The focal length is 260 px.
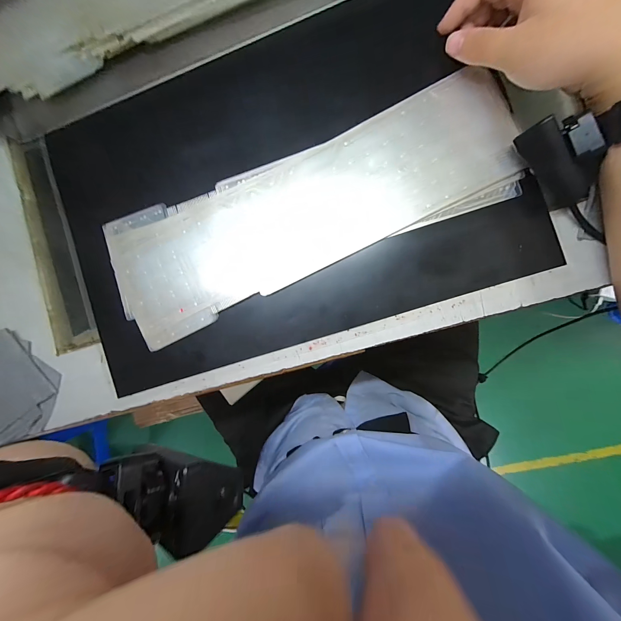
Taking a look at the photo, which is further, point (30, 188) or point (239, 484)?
point (30, 188)

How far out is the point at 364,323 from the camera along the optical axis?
0.872 feet

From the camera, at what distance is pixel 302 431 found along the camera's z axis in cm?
40.7

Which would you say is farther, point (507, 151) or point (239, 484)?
point (507, 151)

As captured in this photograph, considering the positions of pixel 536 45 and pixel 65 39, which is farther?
pixel 65 39

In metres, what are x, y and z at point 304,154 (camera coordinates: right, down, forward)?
(-0.006, -0.161, 0.273)

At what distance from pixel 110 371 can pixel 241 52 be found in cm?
43.2

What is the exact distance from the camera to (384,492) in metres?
0.276

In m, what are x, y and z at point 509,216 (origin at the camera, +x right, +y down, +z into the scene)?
(0.189, -0.089, 0.251)

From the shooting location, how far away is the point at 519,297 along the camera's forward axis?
0.821ft

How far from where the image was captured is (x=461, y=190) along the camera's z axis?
25.0cm

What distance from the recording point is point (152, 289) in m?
0.289

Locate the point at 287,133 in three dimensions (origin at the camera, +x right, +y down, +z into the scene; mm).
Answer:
(-37, -286, 428)

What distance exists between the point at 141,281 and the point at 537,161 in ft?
1.316

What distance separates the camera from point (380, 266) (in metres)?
0.260

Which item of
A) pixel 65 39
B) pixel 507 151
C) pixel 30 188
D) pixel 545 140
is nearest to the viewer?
pixel 545 140

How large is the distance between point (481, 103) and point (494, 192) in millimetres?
85

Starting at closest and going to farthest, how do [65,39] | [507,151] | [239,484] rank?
1. [239,484]
2. [507,151]
3. [65,39]

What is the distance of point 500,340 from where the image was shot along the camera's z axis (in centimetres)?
75.7

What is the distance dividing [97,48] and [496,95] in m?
0.411

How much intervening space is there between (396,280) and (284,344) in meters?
0.129

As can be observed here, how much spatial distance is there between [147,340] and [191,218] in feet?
0.464

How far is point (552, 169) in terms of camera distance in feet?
0.739
